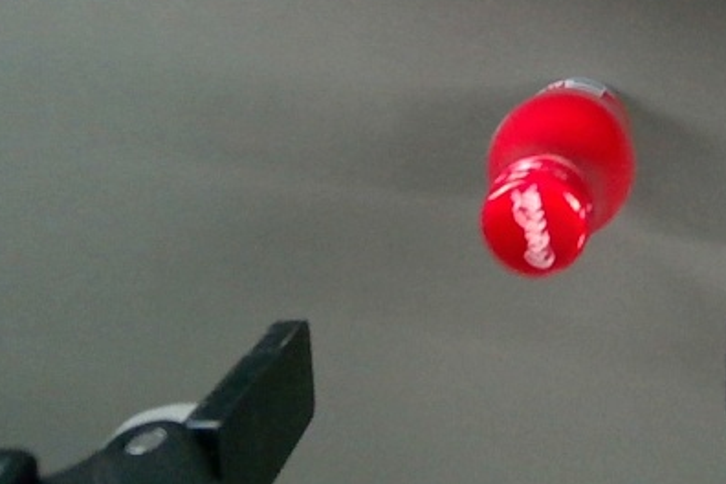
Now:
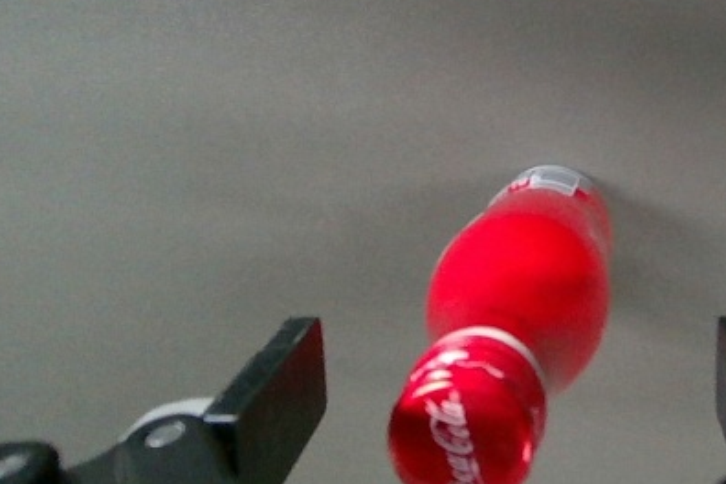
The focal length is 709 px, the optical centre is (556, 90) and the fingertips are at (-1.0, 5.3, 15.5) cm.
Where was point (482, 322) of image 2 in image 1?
[545, 154]
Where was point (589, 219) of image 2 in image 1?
[616, 112]
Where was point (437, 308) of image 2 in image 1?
[504, 150]
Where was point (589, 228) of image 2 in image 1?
[618, 115]
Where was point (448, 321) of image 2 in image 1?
[516, 154]
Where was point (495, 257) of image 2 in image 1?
[547, 119]
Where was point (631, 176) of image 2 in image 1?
[652, 91]
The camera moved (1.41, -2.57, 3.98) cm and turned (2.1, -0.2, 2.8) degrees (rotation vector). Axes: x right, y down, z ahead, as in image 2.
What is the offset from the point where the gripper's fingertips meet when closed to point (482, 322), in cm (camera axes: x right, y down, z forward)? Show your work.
Match in image 1: (545, 154)
Lens distortion: small
Without the rotation = (545, 154) rotated by (-2.1, 0.2, -2.8) degrees = (551, 181)
Parallax in y = 181 - 322 = -141 px
Pixels from centre = 181 - 90 = 91 px
Depth = (focal length * move down - pixels from centre * move ahead) / parallax = (709 * (-2.57) - 91 * 3.98) / (-141) = (-1822.13 - 362.18) / (-141) = -2184.31 / (-141) = 15.5 cm
Right of the camera = (x - centre x) * depth / focal length = (482 - 556) * 15.5 / 709 = -1.6 cm
Down from the camera = (y - centre y) * depth / focal length = (322 - 90) * 15.5 / 709 = 5.1 cm
From the fingertips = (right, down, depth) - fingertips = (-1.6, 5.1, 15.5) - (-1.0, 5.3, 15.5) = (-0.6, -0.2, 0.0) cm
Between the fingers? yes
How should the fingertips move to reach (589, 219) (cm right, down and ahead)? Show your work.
Match in image 1: (616, 112)
Lens distortion: small
Without the rotation = (616, 112) rotated by (-2.1, 0.2, -2.8) degrees = (620, 135)
Parallax in y = 135 - 219 = -84 px
Pixels from centre = 135 - 90 = 45 px
Depth = (focal length * move down - pixels from centre * move ahead) / parallax = (709 * (-2.57) - 45 * 3.98) / (-84) = (-1822.13 - 179.1) / (-84) = -2001.23 / (-84) = 23.8 cm
Right of the camera = (x - centre x) * depth / focal length = (589 - 556) * 23.8 / 709 = 1.1 cm
Down from the camera = (y - centre y) * depth / focal length = (219 - 90) * 23.8 / 709 = 4.3 cm
From the fingertips = (right, down, depth) - fingertips = (1.1, 4.3, 23.8) - (-1.0, 5.3, 15.5) = (2.1, -1.0, 8.3) cm
Between the fingers? no
